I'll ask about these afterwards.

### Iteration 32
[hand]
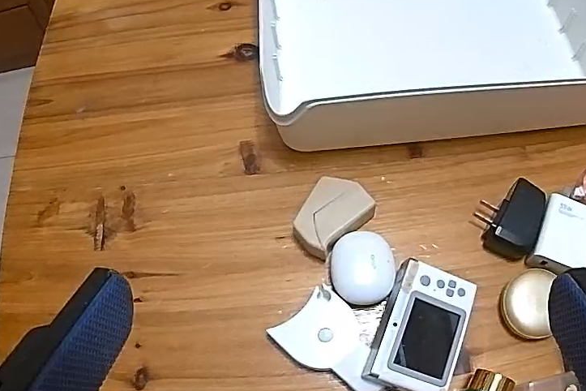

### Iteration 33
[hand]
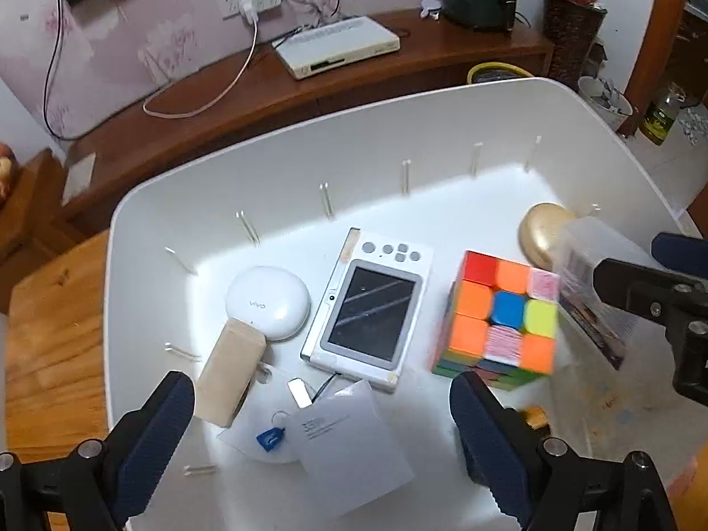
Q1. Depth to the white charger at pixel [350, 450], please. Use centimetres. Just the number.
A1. 16.4

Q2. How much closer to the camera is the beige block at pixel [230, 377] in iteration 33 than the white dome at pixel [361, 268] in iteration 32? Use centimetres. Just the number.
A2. 16.0

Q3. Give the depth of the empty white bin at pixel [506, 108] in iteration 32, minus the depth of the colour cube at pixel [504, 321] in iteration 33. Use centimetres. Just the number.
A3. 21.6

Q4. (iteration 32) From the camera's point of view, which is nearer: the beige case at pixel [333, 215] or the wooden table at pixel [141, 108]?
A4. beige case

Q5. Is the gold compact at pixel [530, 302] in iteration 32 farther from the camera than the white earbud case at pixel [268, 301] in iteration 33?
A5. Yes.

